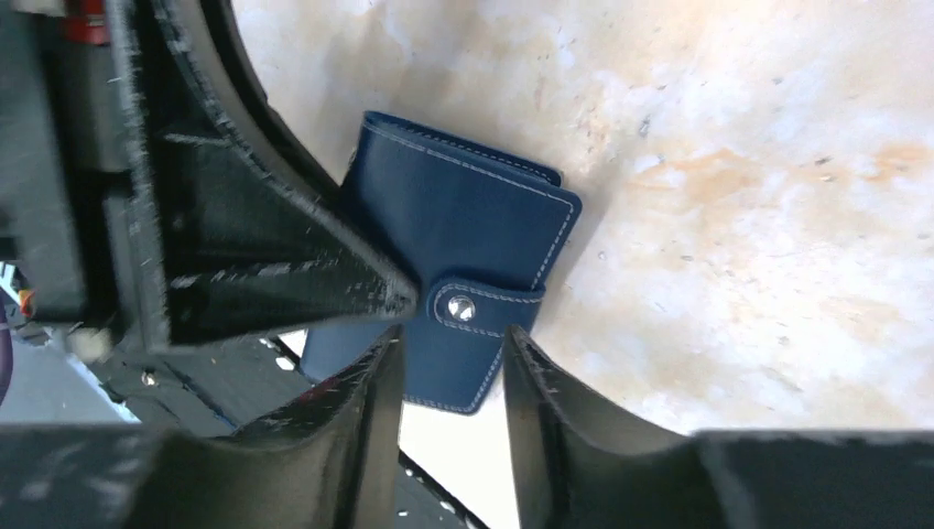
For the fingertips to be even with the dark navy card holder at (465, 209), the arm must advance 3.7 centimetres.
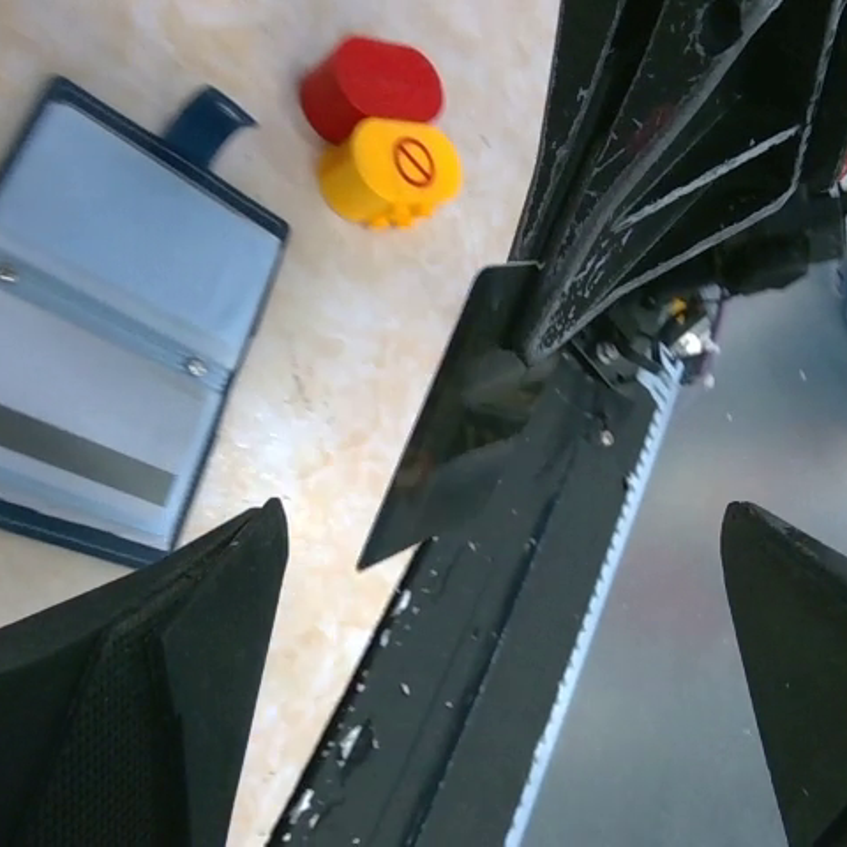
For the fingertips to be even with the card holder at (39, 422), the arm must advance 8.2 centimetres.
